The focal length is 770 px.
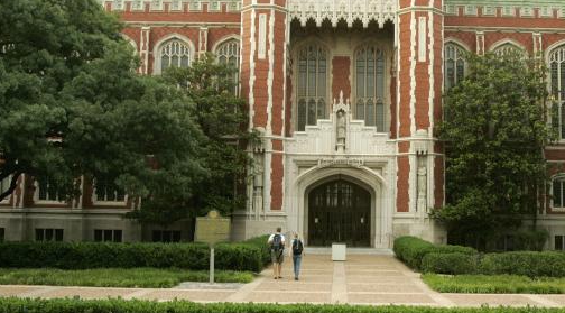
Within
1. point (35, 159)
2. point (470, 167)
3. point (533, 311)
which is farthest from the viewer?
point (470, 167)

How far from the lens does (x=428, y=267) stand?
2379 cm

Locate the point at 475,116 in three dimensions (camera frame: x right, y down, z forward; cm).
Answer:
(851, -177, 3343)

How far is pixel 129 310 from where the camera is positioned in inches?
424

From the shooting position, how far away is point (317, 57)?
3874 centimetres

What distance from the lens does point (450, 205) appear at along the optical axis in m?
33.2

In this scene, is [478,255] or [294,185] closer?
[478,255]

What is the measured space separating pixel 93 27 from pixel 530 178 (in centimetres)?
1993

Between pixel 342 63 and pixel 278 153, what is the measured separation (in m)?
6.38

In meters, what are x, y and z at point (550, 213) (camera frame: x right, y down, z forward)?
(13.38, 2.86, 37.66)

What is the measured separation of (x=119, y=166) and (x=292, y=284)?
7.98m

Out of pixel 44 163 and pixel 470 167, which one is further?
pixel 470 167

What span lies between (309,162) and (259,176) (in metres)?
2.44

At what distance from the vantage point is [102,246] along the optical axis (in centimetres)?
2436

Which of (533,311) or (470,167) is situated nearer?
(533,311)

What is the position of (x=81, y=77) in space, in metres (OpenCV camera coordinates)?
(-6.36, -2.51, 25.18)

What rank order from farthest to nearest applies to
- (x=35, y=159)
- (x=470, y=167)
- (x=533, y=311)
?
(x=470, y=167) → (x=35, y=159) → (x=533, y=311)

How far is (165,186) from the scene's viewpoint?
26684mm

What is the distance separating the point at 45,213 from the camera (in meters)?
39.3

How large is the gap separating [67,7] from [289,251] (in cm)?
1346

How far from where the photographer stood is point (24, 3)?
24.5 meters

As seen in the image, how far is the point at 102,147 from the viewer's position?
1012 inches

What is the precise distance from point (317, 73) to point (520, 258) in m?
18.3
